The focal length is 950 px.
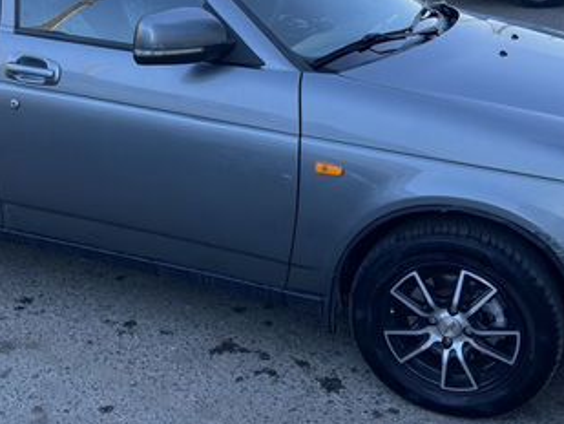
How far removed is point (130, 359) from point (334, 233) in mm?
934

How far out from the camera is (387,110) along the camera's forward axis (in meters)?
3.03

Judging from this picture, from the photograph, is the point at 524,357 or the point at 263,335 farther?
the point at 263,335

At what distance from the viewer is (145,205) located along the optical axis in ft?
11.0

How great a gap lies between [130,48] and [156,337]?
111 cm

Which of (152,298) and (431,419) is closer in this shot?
(431,419)

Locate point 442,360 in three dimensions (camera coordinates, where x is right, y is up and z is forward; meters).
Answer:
(0.52, -0.48, 3.21)

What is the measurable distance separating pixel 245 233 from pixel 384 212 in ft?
1.64

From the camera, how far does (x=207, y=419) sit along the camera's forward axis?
3.17 m

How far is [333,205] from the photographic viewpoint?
3.10m

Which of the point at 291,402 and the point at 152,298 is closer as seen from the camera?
the point at 291,402

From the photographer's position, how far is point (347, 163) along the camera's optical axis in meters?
3.04

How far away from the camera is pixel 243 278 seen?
3.35m

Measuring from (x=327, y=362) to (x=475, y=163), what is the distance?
101 cm

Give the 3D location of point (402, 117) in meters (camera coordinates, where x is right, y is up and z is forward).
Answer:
(0.38, 0.30, 3.01)

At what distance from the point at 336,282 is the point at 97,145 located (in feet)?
3.16

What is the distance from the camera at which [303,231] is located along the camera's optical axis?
10.4 ft

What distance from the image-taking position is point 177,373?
342 centimetres

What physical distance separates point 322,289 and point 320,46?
0.85 m

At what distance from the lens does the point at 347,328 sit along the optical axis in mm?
3779

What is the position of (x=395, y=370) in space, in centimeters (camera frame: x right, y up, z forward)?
(38, -53, 329)
